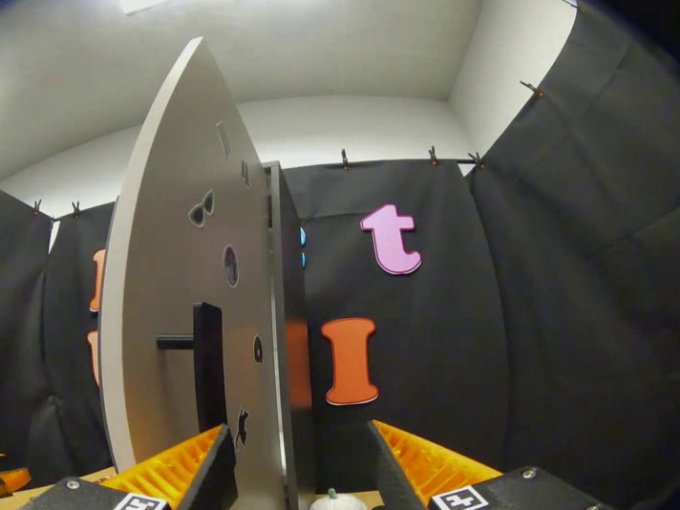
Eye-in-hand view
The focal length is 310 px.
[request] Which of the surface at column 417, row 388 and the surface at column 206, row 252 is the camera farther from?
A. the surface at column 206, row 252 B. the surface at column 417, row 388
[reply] B
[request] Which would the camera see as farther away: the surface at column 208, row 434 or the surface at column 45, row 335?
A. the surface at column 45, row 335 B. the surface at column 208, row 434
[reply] A
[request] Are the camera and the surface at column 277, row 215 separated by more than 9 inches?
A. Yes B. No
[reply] A
